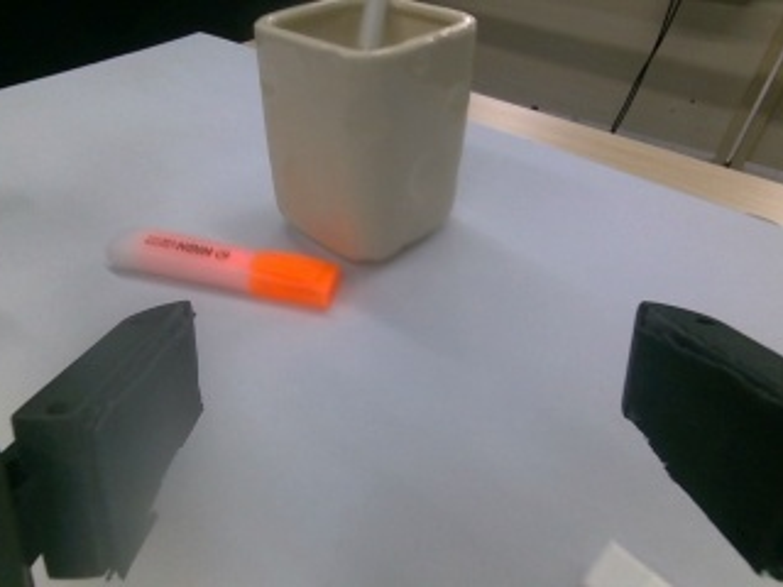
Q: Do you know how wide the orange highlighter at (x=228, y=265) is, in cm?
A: 2.2
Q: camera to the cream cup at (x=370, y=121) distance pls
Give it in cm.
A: 21.7
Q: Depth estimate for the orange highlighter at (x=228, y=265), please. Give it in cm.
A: 25.7
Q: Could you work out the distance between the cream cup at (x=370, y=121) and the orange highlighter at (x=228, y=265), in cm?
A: 9.7
